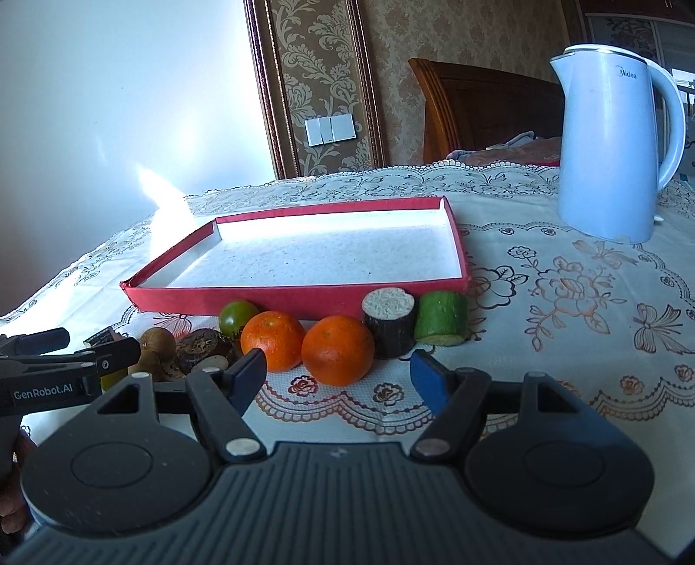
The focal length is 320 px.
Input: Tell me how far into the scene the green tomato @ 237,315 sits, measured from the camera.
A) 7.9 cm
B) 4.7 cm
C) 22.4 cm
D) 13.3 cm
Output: C) 22.4 cm
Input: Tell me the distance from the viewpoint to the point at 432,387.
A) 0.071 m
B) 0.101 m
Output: B) 0.101 m
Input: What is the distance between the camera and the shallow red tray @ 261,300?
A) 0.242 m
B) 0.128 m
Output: A) 0.242 m
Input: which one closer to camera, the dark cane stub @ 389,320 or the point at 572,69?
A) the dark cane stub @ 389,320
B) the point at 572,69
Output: A) the dark cane stub @ 389,320
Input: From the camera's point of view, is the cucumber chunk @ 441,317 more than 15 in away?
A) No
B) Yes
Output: A) No
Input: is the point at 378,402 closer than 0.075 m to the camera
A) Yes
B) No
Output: B) No
